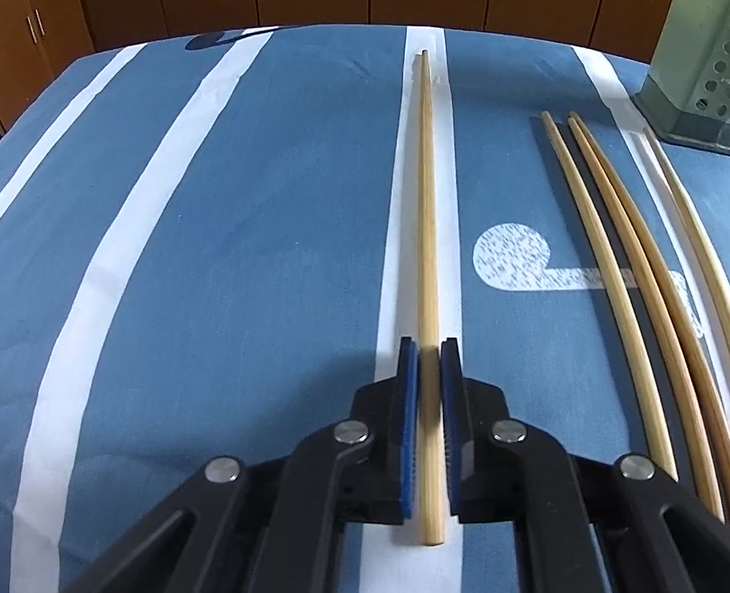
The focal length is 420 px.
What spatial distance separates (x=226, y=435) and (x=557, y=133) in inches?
8.12

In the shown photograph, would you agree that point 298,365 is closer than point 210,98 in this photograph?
Yes

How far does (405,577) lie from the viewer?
0.098m

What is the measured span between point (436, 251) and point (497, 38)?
21.9 centimetres

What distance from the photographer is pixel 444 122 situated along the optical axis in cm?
20.2

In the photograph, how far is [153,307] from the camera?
0.487 feet

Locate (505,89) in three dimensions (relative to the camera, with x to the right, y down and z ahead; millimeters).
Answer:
(84, -126, 221)

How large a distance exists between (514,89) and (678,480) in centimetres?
22.9

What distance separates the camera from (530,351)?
13.3 centimetres

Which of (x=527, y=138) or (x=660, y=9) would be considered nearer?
(x=527, y=138)

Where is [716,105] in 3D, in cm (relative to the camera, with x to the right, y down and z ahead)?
(21.2, -11.3, 16.5)

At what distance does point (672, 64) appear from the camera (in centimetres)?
17.2

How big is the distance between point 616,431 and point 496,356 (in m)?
0.050

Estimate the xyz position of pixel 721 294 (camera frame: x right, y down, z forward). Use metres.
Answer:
(0.155, 0.004, 0.133)

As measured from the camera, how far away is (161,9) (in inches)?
43.43

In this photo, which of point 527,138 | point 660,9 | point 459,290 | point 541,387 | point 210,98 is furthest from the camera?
point 660,9

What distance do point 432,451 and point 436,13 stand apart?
1.372 m

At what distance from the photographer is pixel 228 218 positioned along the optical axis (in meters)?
0.171

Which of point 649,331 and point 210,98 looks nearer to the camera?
point 649,331

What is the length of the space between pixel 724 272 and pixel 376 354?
0.168m

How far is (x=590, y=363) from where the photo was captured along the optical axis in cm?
12.9

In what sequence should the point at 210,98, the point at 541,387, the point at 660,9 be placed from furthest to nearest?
the point at 660,9 > the point at 210,98 > the point at 541,387

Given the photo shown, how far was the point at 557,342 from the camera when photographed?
0.134 meters
